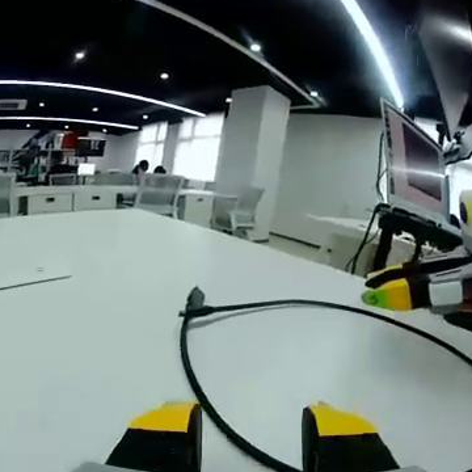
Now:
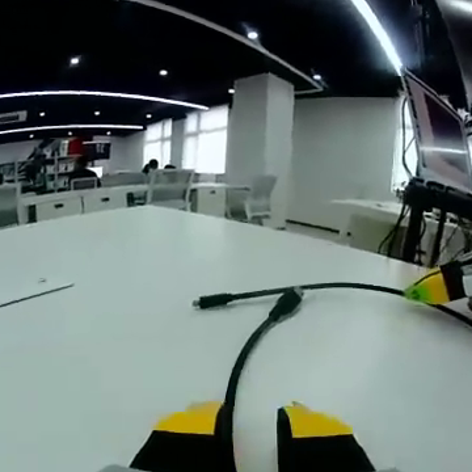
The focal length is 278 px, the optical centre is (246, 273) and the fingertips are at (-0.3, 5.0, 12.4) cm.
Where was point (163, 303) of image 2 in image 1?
[149, 305]
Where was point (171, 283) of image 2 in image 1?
[158, 287]
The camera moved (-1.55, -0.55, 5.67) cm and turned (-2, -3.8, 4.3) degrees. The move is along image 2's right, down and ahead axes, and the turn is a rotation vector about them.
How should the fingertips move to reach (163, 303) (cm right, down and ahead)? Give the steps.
In image 1: (149, 305)
Lens distortion: small
Corrected for the turn = (149, 305) rotated by (2, 3.8, -4.3) degrees = (172, 301)
Parallax in x = 172 - 163 = 9 px, too small to triangulate
Depth by eye ≈ 25.2 cm
Right of the camera ≈ -7.8 cm
Down from the camera ≈ 2.8 cm
Offset = (right, down, depth) - fingertips = (-7.8, 2.8, 25.2) - (-0.3, 5.0, 12.4) = (-7.5, -2.2, 12.8) cm
If I closed now, would that point be between the fingertips? no
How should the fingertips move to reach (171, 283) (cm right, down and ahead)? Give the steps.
In image 1: (158, 287)
Lens distortion: small
Corrected for the turn = (158, 287) rotated by (2, 3.8, -4.3) degrees = (179, 283)
Parallax in x = 179 - 171 = 8 px, too small to triangulate
Depth by eye ≈ 29.9 cm
Right of the camera ≈ -8.4 cm
Down from the camera ≈ 1.1 cm
Offset = (right, down, depth) - fingertips = (-8.4, 1.1, 29.9) - (-0.3, 5.0, 12.4) = (-8.1, -3.9, 17.5) cm
If I closed now, would that point be between the fingertips? no
